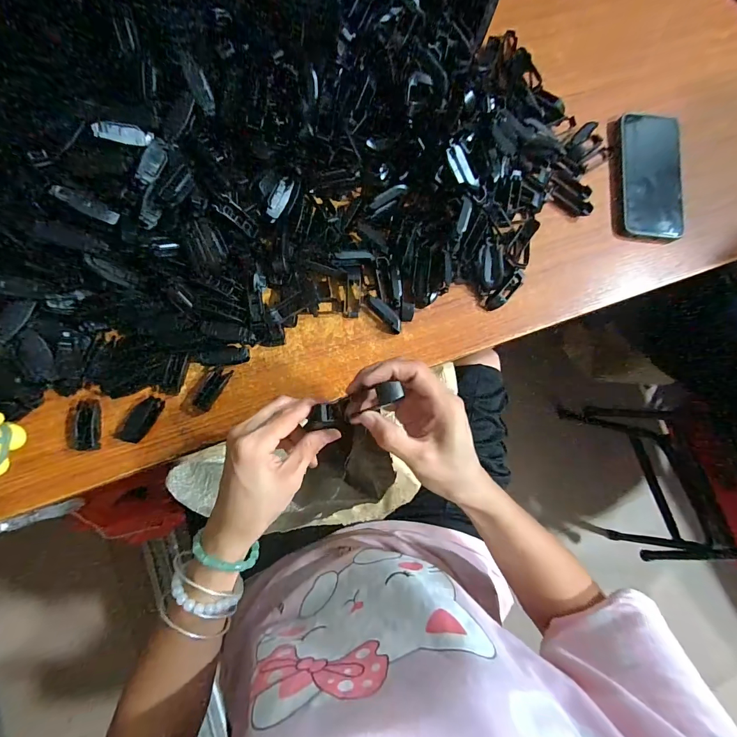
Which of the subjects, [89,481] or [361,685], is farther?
[89,481]

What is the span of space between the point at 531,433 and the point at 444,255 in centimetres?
85.6

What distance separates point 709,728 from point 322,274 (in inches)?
17.31

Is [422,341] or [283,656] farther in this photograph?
[422,341]

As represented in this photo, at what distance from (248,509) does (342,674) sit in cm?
11.8

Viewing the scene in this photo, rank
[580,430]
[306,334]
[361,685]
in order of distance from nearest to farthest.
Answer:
1. [361,685]
2. [306,334]
3. [580,430]

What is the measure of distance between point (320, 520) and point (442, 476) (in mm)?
180

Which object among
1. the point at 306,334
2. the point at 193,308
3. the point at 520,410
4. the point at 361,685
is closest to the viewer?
the point at 361,685

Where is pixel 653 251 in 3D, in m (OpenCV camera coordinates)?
(0.350, -0.143, 0.447)

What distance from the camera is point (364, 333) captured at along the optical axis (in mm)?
404

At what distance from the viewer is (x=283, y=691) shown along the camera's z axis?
0.707 ft

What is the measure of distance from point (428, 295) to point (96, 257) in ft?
1.043

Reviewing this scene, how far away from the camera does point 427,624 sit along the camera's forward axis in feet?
0.814

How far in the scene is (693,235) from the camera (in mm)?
444

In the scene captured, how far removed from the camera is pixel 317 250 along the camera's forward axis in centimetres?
39.7

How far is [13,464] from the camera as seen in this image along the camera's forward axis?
34.9 centimetres

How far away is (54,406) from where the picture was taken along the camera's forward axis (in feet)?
1.178

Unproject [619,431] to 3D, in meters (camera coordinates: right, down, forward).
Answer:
(0.588, 0.147, 0.851)

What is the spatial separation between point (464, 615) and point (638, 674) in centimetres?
11.6

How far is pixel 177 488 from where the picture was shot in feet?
1.373

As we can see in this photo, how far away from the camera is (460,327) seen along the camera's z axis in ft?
1.360

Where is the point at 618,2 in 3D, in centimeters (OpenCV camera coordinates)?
(33.4, -48.9, 48.6)

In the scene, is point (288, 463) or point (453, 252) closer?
point (288, 463)
